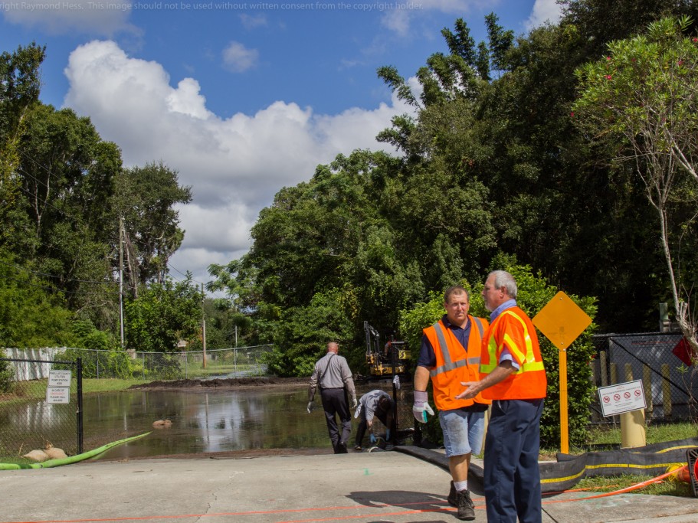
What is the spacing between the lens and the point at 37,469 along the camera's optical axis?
29.4 feet

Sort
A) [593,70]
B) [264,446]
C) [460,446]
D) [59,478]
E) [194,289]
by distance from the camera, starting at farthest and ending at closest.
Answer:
[194,289] > [264,446] > [593,70] > [59,478] > [460,446]

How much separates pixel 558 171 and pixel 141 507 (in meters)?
21.3

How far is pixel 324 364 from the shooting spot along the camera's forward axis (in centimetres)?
1050

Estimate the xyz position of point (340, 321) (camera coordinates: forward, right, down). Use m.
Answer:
(33.73, -0.41, 2.95)

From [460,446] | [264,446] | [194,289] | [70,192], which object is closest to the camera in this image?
[460,446]

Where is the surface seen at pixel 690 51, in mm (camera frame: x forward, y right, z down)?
(9524, 4745, -2914)

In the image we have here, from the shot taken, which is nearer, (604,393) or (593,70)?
(604,393)

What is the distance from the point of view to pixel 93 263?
4962cm

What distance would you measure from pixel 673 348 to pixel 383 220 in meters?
24.1

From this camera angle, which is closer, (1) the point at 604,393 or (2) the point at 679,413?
(1) the point at 604,393

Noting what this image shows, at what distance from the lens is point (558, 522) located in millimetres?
5066

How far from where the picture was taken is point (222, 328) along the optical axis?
233 ft

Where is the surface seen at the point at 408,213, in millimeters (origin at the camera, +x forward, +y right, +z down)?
(25495, 2208, -1780)

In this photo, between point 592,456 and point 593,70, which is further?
point 593,70

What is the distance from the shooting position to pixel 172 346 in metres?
40.7

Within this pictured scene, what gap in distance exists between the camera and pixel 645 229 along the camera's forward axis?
21.0m

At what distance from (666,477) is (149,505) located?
4.41 meters

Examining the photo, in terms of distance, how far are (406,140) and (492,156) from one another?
25.6ft

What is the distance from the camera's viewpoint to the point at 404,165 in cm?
3305

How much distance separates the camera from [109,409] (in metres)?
21.3

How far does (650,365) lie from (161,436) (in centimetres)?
949

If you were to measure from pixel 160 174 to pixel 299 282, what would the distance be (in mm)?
30679
